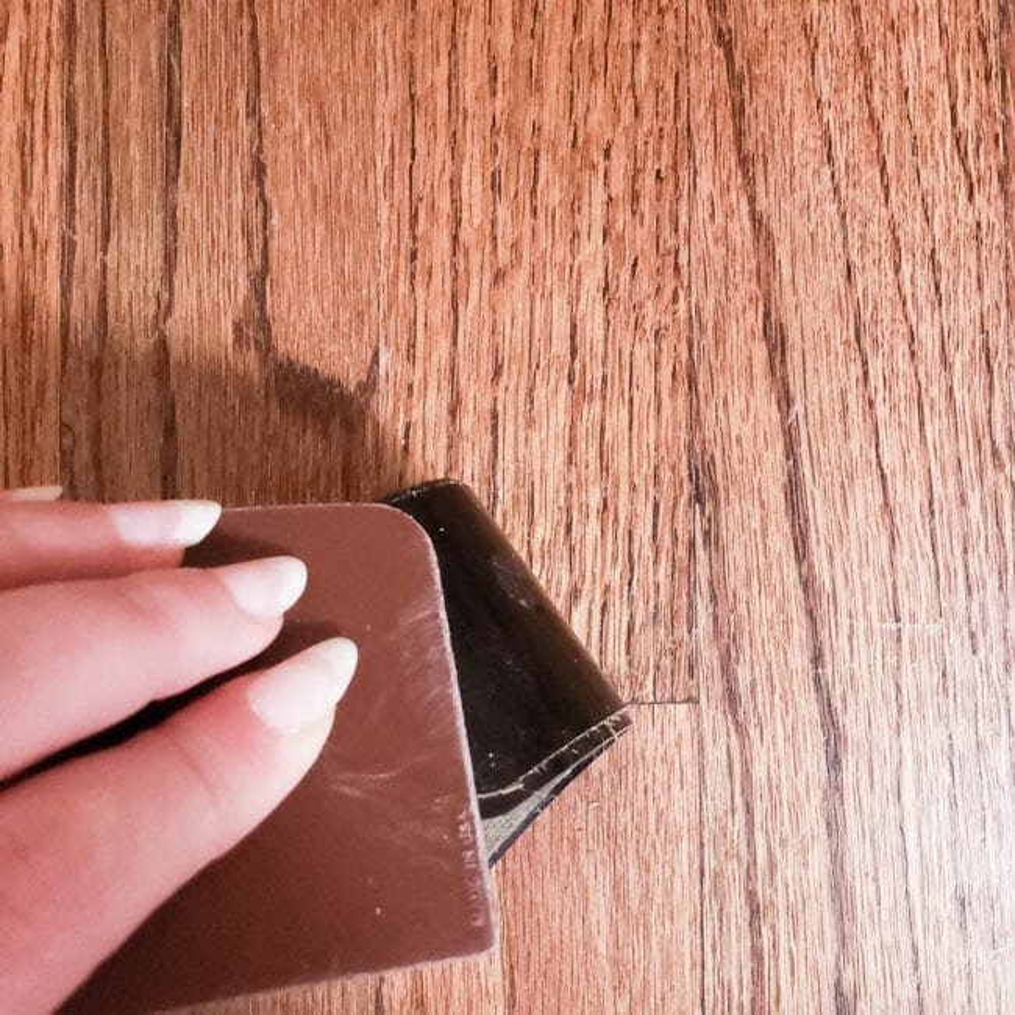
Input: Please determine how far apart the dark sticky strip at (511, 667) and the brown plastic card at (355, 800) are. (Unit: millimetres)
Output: roughly 41 mm
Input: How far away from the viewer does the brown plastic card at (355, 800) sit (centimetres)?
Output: roughly 25.1 cm
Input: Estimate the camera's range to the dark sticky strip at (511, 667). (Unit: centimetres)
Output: roughly 28.0 cm
